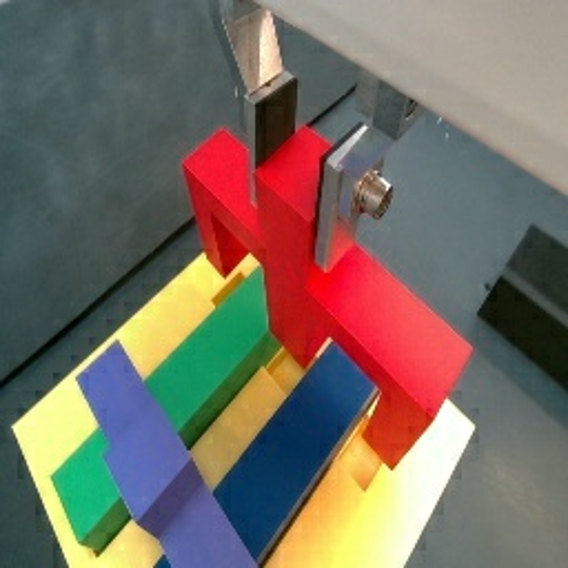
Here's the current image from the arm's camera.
Give me the range from the camera to the spot at (x=400, y=409). In inches, please. Digits only.
Answer:
5.7
Give the depth of the spot at (x=67, y=69) relative to the camera. In inches, please. Digits only.
Answer:
12.9
Give an estimate of the distance between the spot at (x=136, y=305) and the spot at (x=262, y=174). In inches, please. Digits only.
Answer:
10.1
Of the two, the spot at (x=262, y=174) and the spot at (x=522, y=526), which one is farther back?
Answer:
spot at (x=522, y=526)
How far apart are the spot at (x=200, y=32) and the spot at (x=207, y=171) in real space, point to point? In inches, please. Digits only.
Answer:
10.5
farther from camera: the spot at (x=200, y=32) or the spot at (x=207, y=171)?
Answer:
spot at (x=200, y=32)
What's the camera depth reading for the spot at (x=136, y=305)? In inches, please. Digits only.
Answer:
13.9
